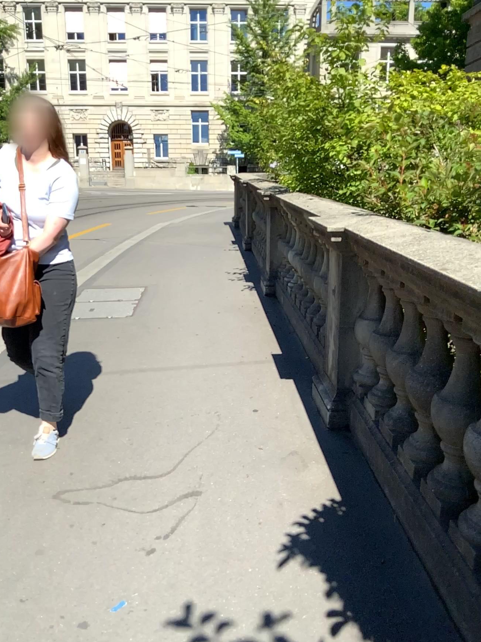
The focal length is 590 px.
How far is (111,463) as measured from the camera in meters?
2.75

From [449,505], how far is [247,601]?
0.73 m

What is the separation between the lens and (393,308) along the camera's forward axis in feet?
8.57

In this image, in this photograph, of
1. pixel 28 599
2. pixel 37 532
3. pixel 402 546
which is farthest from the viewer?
pixel 37 532

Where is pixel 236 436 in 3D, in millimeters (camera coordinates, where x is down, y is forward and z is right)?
(590, 3006, -22)

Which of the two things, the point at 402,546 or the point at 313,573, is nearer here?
the point at 313,573

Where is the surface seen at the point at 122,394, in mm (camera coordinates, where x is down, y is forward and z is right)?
(451, 3590, -722)

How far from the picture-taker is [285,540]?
216 cm

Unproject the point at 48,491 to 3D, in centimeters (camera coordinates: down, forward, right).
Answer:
(74, 252, -83)

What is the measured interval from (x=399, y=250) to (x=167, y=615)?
141 centimetres

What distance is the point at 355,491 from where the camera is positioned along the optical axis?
8.12 ft

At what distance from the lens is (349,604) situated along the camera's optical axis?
1.84 metres

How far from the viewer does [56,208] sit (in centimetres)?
279

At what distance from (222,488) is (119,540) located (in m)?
0.52

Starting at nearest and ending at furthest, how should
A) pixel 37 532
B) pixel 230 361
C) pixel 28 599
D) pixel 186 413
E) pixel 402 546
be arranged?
pixel 28 599
pixel 402 546
pixel 37 532
pixel 186 413
pixel 230 361

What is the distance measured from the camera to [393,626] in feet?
5.73

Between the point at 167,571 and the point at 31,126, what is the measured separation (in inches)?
80.0

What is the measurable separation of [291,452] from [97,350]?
2.15 metres

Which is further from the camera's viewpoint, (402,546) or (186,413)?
(186,413)

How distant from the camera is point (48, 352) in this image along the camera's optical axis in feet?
9.31

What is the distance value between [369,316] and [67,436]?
5.45 feet

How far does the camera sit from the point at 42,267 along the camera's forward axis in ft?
9.21

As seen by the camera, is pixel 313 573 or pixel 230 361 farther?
pixel 230 361
